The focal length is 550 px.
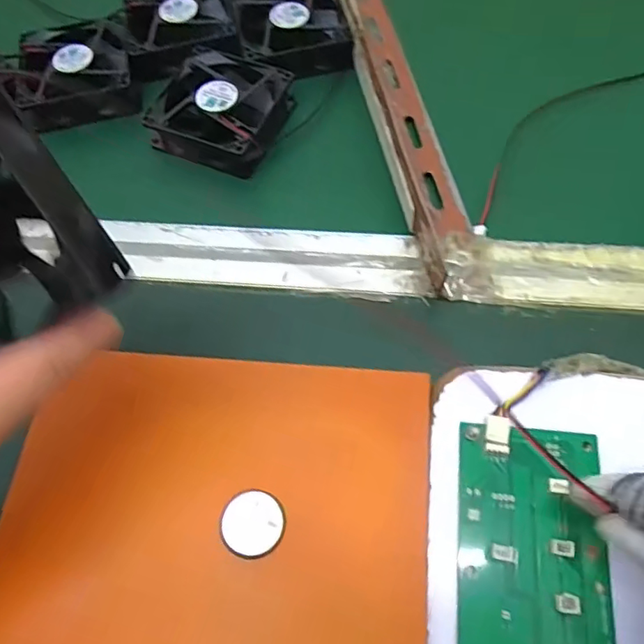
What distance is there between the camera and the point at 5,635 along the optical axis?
0.244 metres

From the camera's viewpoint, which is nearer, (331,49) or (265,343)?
(265,343)

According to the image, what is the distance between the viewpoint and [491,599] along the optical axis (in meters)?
0.240

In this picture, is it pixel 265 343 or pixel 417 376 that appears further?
pixel 265 343

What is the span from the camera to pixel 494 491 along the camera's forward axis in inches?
10.17

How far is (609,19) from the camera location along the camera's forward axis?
0.518 metres

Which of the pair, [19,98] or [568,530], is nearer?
[568,530]

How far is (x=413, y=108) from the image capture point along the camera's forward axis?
1.281 feet

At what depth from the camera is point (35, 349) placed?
178 mm

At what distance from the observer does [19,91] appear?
0.383 meters

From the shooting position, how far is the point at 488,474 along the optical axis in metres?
0.262

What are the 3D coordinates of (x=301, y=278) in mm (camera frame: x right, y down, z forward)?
(-13, -27, 337)

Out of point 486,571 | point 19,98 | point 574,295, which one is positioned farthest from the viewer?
point 19,98

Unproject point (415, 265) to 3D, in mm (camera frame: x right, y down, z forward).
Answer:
(57, -34, 336)

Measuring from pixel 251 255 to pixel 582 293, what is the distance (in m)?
0.199

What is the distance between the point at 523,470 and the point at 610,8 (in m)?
0.484

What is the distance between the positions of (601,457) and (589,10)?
0.464m

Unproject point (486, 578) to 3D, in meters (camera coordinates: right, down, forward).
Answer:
(0.073, 0.114, 0.244)

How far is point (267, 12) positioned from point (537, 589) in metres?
0.412

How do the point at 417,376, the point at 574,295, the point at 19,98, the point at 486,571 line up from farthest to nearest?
the point at 19,98, the point at 574,295, the point at 417,376, the point at 486,571

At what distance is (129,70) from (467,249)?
0.892ft

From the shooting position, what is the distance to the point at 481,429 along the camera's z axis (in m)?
0.265

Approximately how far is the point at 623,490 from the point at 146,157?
35.5 centimetres
